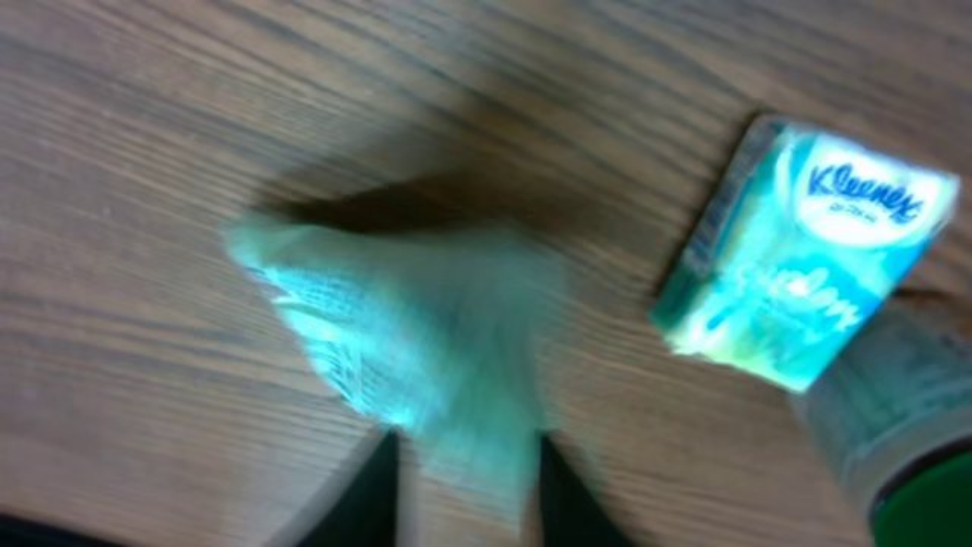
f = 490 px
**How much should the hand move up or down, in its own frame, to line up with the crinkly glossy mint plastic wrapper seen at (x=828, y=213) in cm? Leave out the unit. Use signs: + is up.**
3.1

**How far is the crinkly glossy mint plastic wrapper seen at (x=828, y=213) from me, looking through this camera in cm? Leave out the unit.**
13.0

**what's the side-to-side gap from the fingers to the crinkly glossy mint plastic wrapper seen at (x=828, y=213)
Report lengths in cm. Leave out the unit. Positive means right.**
9.2

